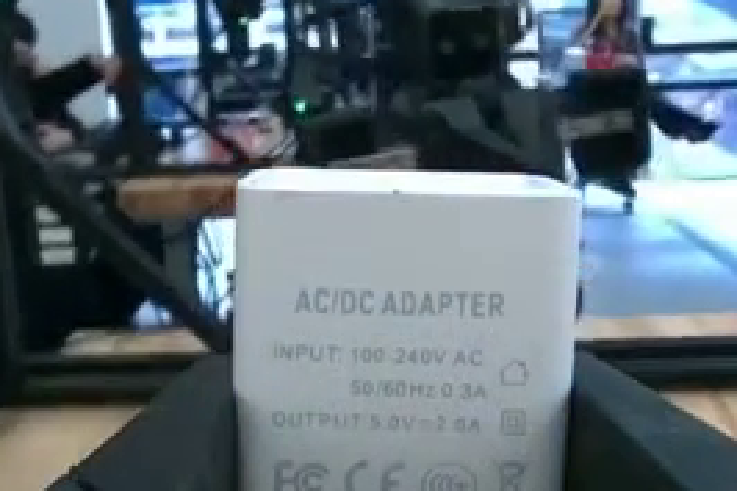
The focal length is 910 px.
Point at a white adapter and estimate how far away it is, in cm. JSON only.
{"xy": [403, 267], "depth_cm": 9.2}
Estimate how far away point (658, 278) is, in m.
3.37
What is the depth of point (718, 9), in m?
4.17
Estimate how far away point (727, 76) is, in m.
4.22
